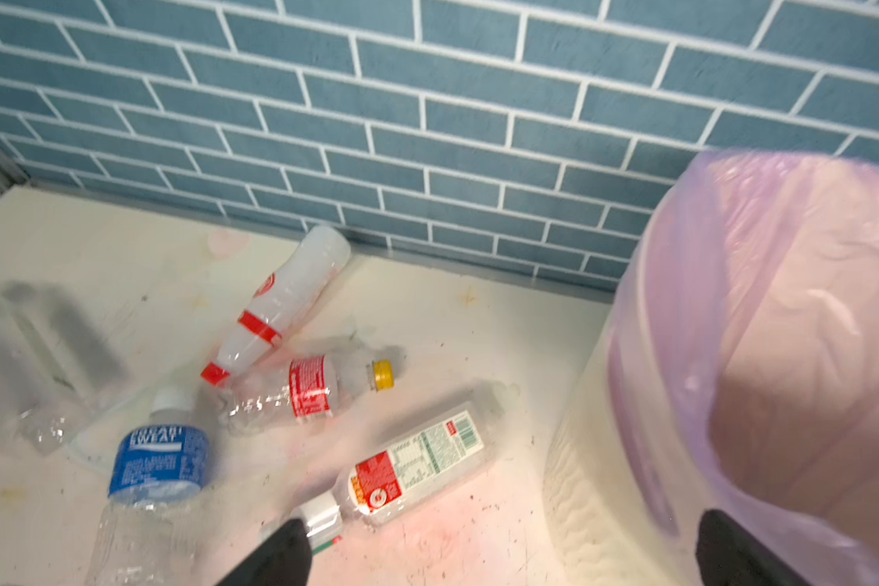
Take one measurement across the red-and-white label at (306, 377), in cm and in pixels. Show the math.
Real size ≈ 5.3 cm
Edge pixels: (304, 358), (312, 414)
Size in pixels = √((312 − 304)² + (414 − 358)²) = 57 px
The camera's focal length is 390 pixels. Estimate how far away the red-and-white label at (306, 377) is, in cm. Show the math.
Distance from the camera = focal length × real size / size in pixels = 390 × 5.3 / 57 = 36.3 cm
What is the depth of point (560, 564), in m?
0.379
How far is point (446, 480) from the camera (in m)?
0.375
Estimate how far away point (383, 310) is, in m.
0.515
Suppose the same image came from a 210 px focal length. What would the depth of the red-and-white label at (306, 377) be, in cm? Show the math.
Distance from the camera = focal length × real size / size in pixels = 210 × 5.3 / 57 = 19.5 cm
